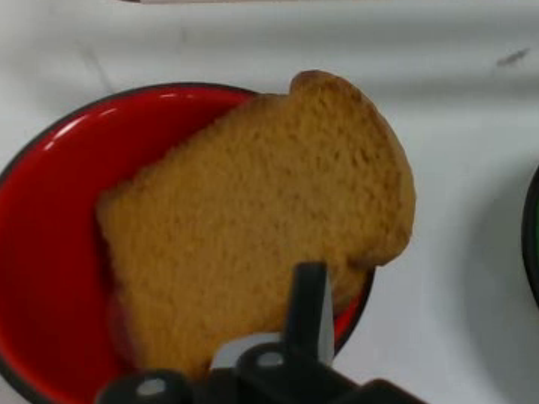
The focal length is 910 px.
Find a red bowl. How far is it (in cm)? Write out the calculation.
Location: (33, 249)
Edges: (10, 384), (146, 87)
Size in pixels = √((146 - 10)² + (384 - 87)²) = 327 px
Actual size ≈ 13.4 cm
Distance = focal length · actual size / size in pixels = 910 · 13.4 / 327 = 37.3 cm
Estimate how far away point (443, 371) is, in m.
0.409
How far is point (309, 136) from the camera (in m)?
0.368
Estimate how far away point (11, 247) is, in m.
0.362
